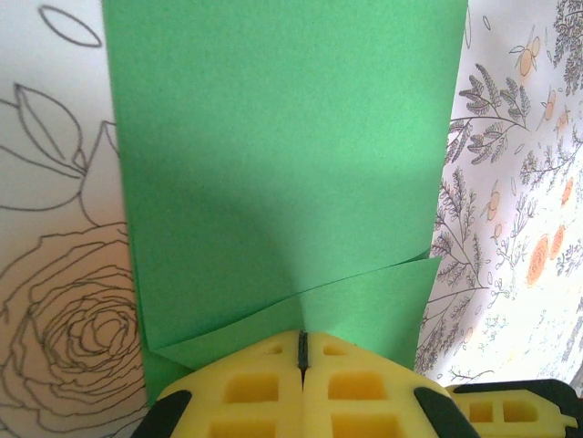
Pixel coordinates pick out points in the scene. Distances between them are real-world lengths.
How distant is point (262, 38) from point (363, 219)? 2.2 inches
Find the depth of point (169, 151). 2.4 inches
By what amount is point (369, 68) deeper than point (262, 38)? 0.8 inches
